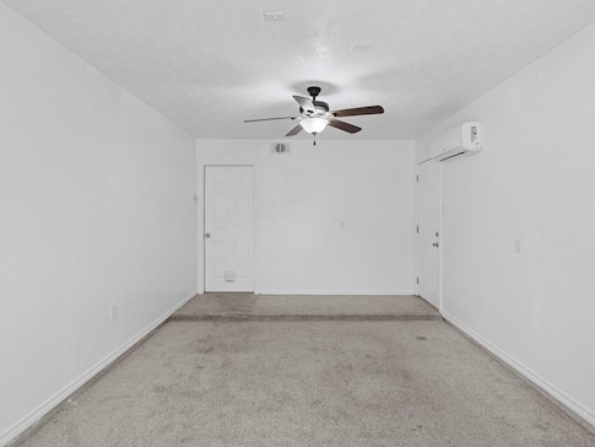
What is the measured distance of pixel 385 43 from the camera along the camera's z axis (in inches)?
91.0

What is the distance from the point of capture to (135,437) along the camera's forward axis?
2109mm

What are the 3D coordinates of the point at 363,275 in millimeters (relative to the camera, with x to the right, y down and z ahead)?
(1007, 785, 5464)

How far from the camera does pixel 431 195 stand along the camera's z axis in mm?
4686

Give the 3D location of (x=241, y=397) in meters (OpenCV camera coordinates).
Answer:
(-0.39, 1.21, 2.56)

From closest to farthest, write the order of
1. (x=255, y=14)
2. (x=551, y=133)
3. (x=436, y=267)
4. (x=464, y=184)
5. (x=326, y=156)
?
(x=255, y=14), (x=551, y=133), (x=464, y=184), (x=436, y=267), (x=326, y=156)

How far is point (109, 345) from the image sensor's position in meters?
3.05

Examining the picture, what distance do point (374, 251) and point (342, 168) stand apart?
134 cm

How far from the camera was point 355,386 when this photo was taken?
271cm

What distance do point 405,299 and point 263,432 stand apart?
3.47 m

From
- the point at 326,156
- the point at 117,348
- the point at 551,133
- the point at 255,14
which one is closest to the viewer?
the point at 255,14

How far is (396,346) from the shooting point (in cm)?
351

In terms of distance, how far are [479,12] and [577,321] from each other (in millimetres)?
1924

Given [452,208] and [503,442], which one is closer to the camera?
[503,442]

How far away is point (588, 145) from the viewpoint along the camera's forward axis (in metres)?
2.10

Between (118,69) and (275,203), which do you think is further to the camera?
(275,203)

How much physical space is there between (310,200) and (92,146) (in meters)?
3.23

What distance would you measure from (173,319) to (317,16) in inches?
145

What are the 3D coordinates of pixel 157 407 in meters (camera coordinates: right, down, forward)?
(-0.92, 1.21, 2.43)

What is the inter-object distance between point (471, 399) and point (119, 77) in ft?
11.9

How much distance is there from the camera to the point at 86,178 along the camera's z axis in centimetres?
270

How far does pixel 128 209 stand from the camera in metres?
3.35
